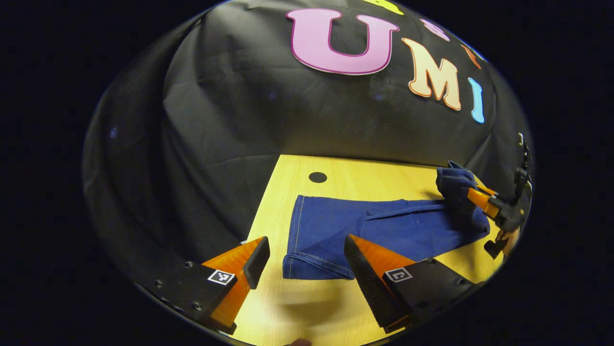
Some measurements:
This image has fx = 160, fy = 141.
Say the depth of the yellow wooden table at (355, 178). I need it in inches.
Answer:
18.3 in
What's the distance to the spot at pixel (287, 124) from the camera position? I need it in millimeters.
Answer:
458 mm
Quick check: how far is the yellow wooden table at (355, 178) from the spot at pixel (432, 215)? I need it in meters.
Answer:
0.283 m
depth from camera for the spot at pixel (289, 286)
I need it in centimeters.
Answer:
19.2 cm
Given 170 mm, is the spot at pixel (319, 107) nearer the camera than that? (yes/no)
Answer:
no
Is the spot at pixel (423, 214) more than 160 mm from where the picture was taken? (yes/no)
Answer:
yes
